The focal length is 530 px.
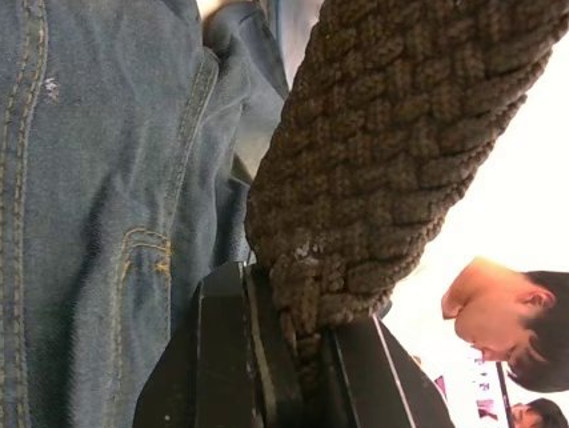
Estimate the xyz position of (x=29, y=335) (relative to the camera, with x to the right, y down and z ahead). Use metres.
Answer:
(-0.068, 0.032, 0.134)

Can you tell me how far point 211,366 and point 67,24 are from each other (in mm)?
151

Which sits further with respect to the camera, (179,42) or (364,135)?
(179,42)

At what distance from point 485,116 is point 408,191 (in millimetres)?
12

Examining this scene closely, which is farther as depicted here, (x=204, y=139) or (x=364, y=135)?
(x=204, y=139)

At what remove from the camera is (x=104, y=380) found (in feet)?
0.50

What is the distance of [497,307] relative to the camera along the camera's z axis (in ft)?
2.99

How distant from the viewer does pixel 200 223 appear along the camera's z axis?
0.22 metres

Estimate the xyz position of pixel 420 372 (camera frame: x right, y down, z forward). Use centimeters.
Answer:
(1.7, 2.0, 6.6)

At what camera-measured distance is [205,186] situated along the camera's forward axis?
0.23m

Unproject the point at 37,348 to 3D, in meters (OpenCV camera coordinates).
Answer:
(-0.067, 0.036, 0.136)

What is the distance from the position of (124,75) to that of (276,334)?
0.507ft

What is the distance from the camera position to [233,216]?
248 millimetres

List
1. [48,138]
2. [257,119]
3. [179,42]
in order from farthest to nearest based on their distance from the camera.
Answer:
1. [257,119]
2. [179,42]
3. [48,138]

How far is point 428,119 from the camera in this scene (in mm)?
66

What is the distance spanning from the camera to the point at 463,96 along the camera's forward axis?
2.54 inches

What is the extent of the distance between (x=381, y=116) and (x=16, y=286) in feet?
0.36

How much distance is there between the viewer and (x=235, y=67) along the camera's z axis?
27.6 cm

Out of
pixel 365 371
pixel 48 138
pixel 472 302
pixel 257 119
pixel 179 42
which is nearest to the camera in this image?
pixel 365 371

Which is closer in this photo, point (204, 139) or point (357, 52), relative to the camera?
point (357, 52)

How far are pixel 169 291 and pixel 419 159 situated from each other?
0.14m

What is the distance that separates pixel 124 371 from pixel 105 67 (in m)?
0.11

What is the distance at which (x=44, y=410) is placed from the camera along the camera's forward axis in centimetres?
13.3
